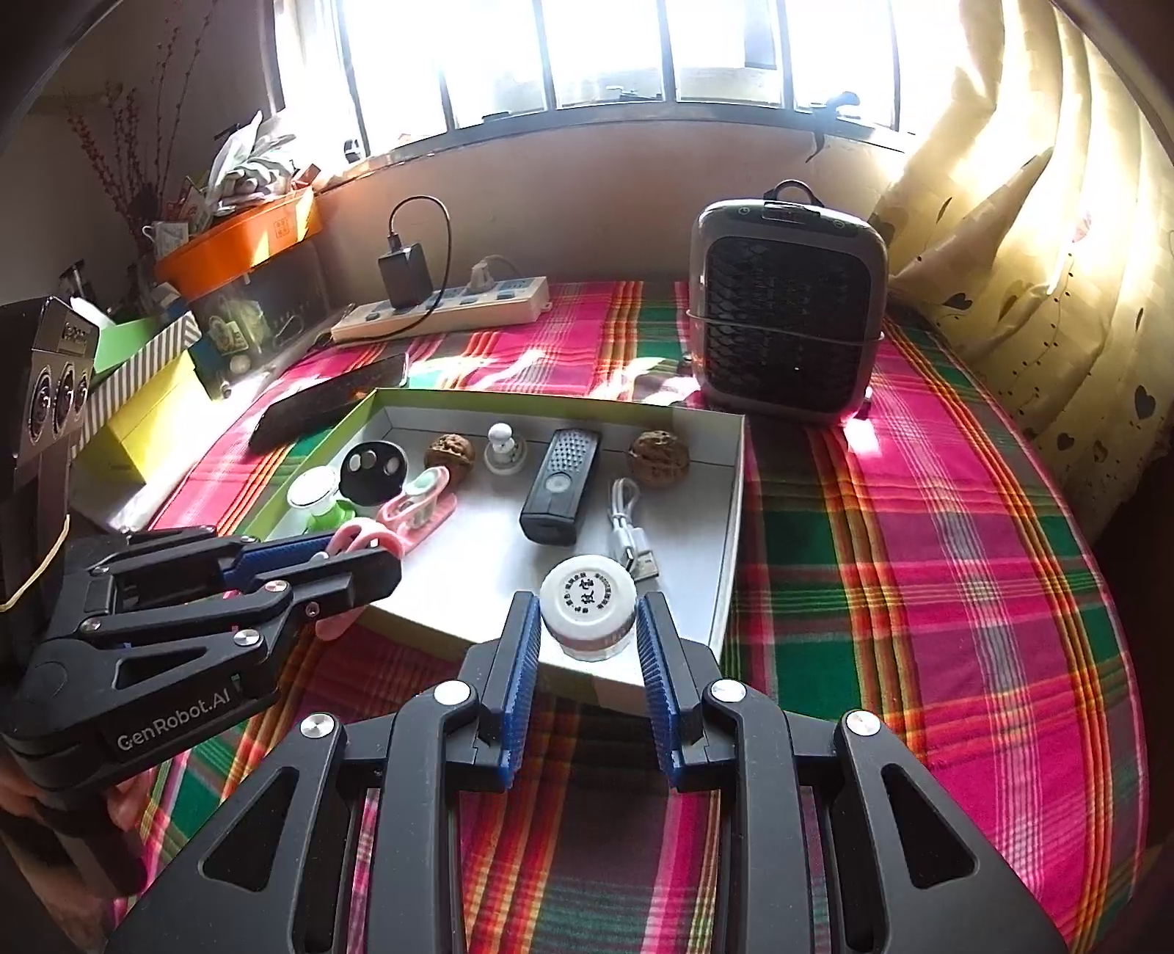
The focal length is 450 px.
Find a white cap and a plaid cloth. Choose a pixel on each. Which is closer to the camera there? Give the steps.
White cap: at (588, 594), depth ≈ 12.0 cm
Plaid cloth: at (919, 577), depth ≈ 17.5 cm
Comparison: 12.0 < 17.5
Closer: white cap
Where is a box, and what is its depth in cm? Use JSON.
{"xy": [462, 577], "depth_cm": 20.8}
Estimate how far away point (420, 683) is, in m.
0.172
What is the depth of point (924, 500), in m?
0.208
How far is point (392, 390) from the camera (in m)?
0.280
